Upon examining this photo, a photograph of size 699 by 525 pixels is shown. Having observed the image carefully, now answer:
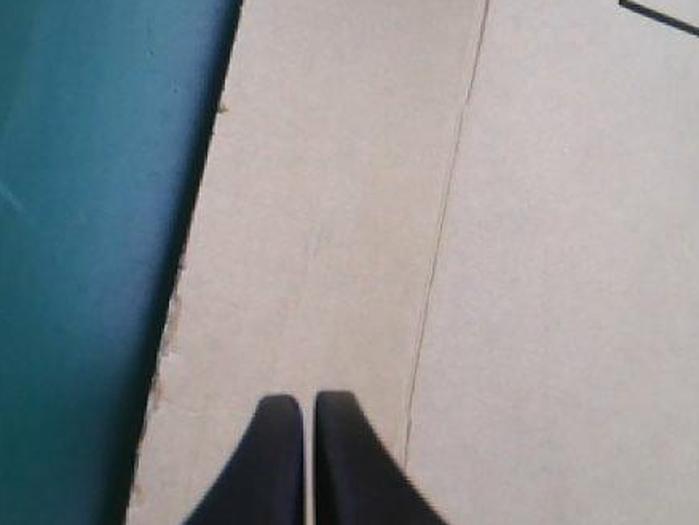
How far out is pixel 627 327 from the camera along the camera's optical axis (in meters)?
0.324

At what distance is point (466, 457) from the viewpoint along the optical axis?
0.296 metres

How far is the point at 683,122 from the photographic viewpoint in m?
0.341

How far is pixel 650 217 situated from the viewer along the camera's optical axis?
0.332m

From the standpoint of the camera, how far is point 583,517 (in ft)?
1.022

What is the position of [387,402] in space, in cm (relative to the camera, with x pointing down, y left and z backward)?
(5.1, -1.3, -28.7)

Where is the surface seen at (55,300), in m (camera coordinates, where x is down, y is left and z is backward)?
(0.012, 0.095, -0.251)

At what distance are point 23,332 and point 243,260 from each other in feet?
0.246

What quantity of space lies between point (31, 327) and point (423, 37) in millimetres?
177

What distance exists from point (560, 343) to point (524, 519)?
2.65 inches

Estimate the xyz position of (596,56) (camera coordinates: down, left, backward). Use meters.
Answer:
(-0.084, -0.100, -0.329)

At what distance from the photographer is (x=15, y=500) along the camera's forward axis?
0.797 feet

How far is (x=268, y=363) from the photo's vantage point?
0.272 m

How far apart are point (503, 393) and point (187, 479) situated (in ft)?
0.399

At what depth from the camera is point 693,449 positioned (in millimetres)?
330

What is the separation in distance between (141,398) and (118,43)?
12.0 cm

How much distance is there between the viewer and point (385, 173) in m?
0.292

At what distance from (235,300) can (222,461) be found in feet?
0.177
